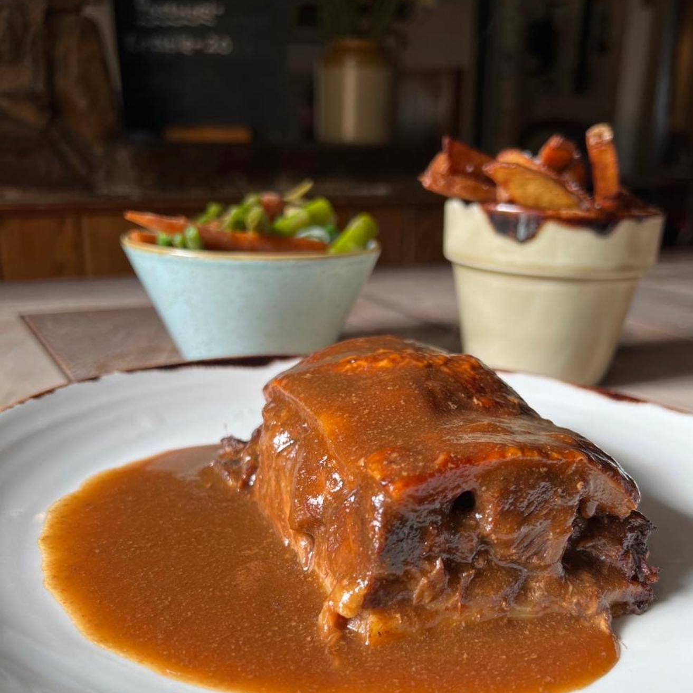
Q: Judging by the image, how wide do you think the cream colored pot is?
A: 85 millimeters.
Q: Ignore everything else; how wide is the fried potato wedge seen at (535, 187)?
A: 19 millimeters.
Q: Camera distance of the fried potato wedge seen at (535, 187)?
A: 587 millimeters.
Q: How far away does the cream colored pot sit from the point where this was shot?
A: 606 millimeters.
